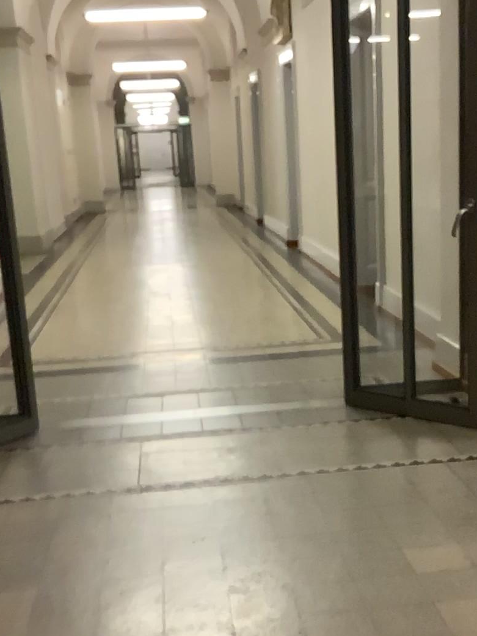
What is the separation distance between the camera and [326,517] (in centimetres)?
355

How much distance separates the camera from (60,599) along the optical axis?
3037 mm

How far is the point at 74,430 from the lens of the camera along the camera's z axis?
4806 mm

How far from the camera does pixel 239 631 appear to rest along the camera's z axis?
108 inches

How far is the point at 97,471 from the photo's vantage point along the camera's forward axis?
421cm

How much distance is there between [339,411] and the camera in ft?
16.0

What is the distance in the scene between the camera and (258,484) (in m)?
3.93

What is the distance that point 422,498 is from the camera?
12.0 ft
